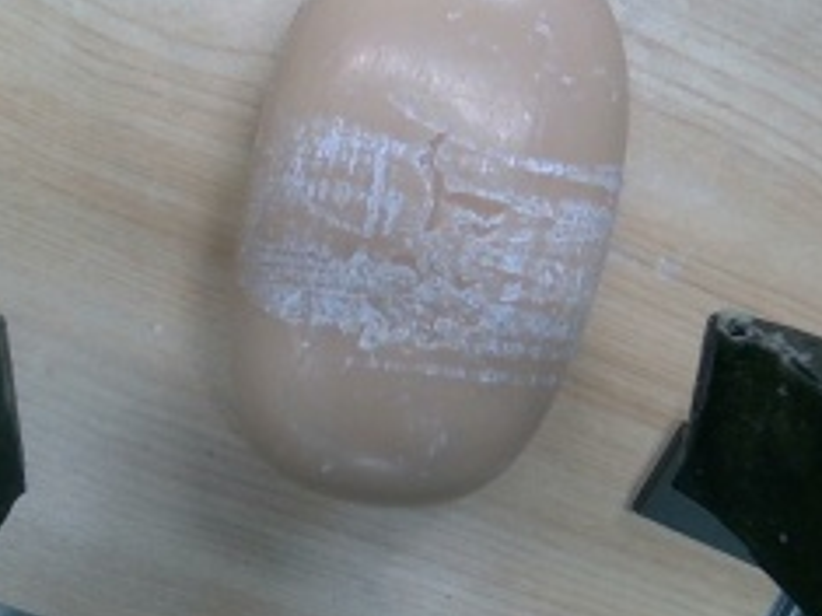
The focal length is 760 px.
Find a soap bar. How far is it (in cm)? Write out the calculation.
Position in the image: (435, 211)
Edge pixels: (250, 186), (605, 245)
Span in pixels = sqrt((605 - 250)^2 + (245 - 186)^2) = 360 px
Physical span ≈ 5.5 cm
Depth = focal length * physical span / span in pixels = 760 * 5.5 / 360 = 11.6 cm
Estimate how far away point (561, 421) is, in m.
0.147
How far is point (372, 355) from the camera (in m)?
0.115
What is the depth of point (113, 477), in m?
0.146
